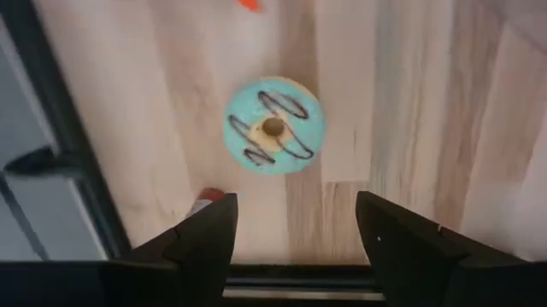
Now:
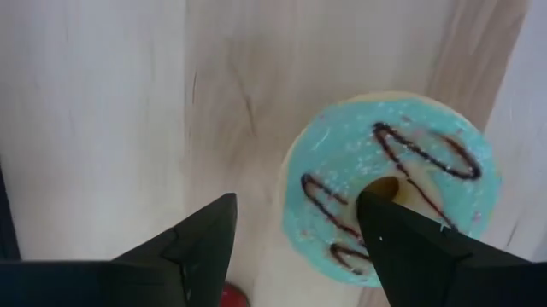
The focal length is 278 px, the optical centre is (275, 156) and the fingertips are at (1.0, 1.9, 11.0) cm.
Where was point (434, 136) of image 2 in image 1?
[284, 97]
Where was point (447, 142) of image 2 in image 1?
[291, 100]
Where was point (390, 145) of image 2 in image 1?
[266, 101]
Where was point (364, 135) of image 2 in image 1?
[255, 97]
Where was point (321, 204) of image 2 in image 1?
[238, 128]
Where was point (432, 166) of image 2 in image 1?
[286, 112]
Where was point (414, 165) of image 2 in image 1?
[280, 111]
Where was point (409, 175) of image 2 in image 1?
[280, 117]
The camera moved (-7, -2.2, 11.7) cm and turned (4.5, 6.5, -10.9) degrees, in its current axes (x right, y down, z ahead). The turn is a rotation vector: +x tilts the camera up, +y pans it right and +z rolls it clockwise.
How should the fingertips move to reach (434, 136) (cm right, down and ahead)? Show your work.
In image 1: (284, 97)
Lens distortion: small
Without the rotation = (284, 97) rotated by (-4.5, -6.5, 10.9) degrees = (261, 119)
Disparity in x = 261 - 434 = -173 px
Pixels from centre = 261 - 275 = -14 px
Depth = (focal length × move right - pixels from centre × move ahead) / disparity = (278 × (-7) - (-14) × 11.7) / (-173) = (-1946 - (-163.8)) / (-173) = -1782.2 / (-173) = 10.3 cm
Right of the camera = (x - centre x) × depth / focal length = (434 - 275) × 10.3 / 278 = 5.9 cm
Down from the camera = (y - centre y) × depth / focal length = (136 - 156) × 10.3 / 278 = -0.7 cm
Offset = (right, down, depth) - fingertips = (5.9, -0.7, 10.3) - (1.0, 1.9, 11.0) = (4.9, -2.6, -0.7) cm
Would the fingertips close on that exact spot? no
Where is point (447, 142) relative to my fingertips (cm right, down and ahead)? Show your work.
In image 1: (291, 100)
Lens distortion: small
Without the rotation = (291, 100) rotated by (-4.5, -6.5, 10.9) degrees = (268, 123)
Disparity in x = 268 - 447 = -179 px
Pixels from centre = 268 - 275 = -7 px
Depth = (focal length × move right - pixels from centre × move ahead) / disparity = (278 × (-7) - (-7) × 11.7) / (-179) = (-1946 - (-81.9)) / (-179) = -1864.1 / (-179) = 10.4 cm
Right of the camera = (x - centre x) × depth / focal length = (447 - 275) × 10.4 / 278 = 6.4 cm
Down from the camera = (y - centre y) × depth / focal length = (142 - 156) × 10.4 / 278 = -0.5 cm
Offset = (right, down, depth) - fingertips = (6.4, -0.5, 10.4) - (1.0, 1.9, 11.0) = (5.4, -2.4, -0.6) cm
Would the fingertips close on that exact spot? no
